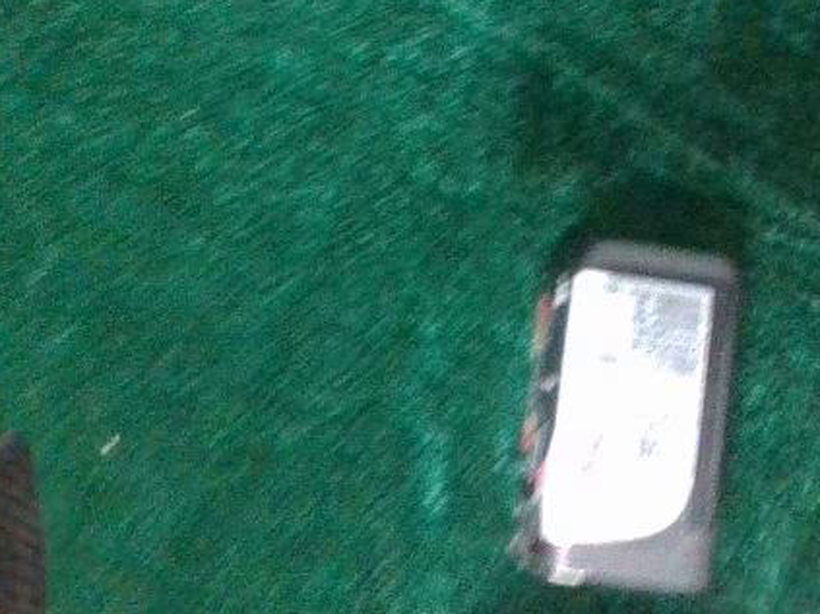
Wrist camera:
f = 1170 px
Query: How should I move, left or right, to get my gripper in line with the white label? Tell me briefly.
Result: Right, judging by the image.
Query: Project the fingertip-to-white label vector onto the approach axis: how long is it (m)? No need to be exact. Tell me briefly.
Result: The white label is 0.12 meters ahead.
